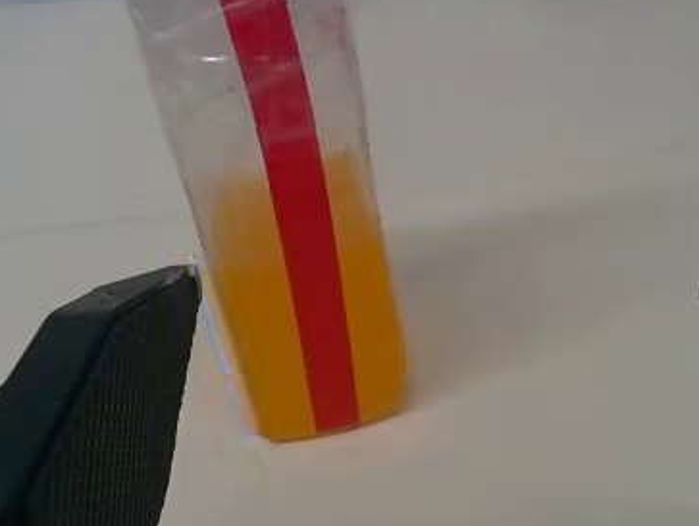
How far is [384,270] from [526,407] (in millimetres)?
55

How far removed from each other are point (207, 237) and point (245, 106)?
0.034 metres

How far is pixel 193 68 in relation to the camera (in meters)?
0.155

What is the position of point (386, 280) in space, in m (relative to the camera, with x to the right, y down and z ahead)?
(0.009, 0.004, 0.188)

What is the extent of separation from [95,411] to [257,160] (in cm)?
10.1

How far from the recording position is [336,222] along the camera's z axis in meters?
0.176

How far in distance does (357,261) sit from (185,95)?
5.5 centimetres

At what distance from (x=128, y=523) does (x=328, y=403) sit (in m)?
0.123

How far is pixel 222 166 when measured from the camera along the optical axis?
166mm

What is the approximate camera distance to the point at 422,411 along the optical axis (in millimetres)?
206

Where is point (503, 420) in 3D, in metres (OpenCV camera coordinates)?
(0.040, 0.042, 0.199)

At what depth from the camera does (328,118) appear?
0.537 ft

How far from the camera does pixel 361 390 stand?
19.9 cm

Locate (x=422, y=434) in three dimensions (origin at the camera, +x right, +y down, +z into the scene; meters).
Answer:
(0.019, 0.045, 0.200)

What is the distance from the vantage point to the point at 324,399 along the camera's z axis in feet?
0.650

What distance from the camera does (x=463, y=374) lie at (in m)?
0.214

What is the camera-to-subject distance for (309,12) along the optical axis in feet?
0.500
